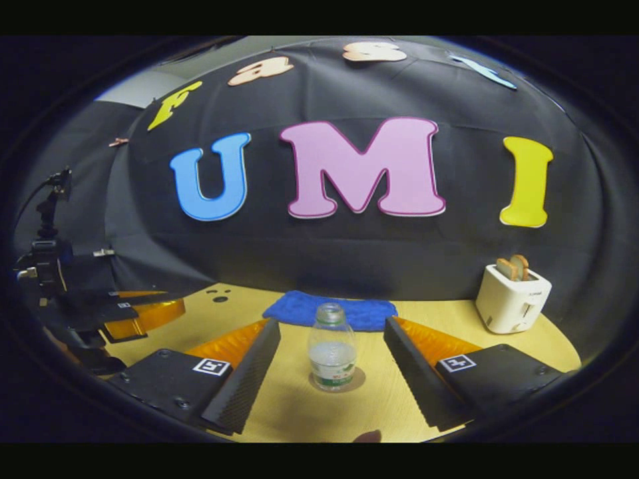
Which sits in front relative to the camera, the spot at pixel 330,144 or the spot at pixel 142,224?

The spot at pixel 330,144

Estimate how far the spot at pixel 387,273 lies from the spot at pixel 142,224 in the physical scene.

95.7 cm

What's the extra depth of the spot at pixel 254,271 beyond the spot at pixel 323,406?

46.4 cm

Quick one: depth of the spot at pixel 387,273?

62.5 cm

Measure the spot at pixel 220,155 to the spot at pixel 356,126, straight line.

43.3 cm

